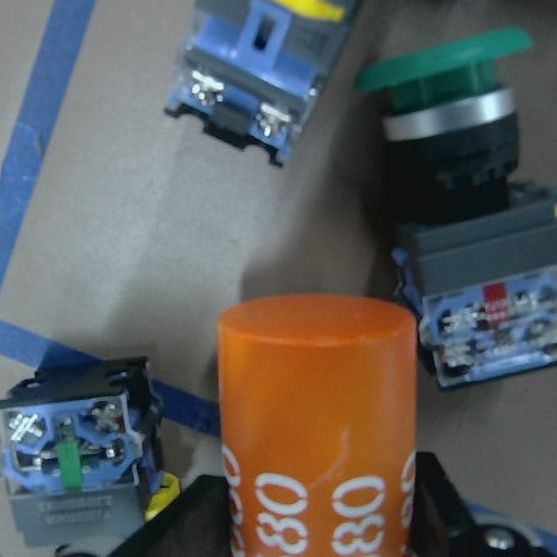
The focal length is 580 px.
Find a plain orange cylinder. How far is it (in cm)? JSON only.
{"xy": [317, 369], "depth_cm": 11.2}
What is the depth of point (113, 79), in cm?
15.3
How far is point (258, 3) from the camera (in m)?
0.106
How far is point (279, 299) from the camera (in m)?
0.151
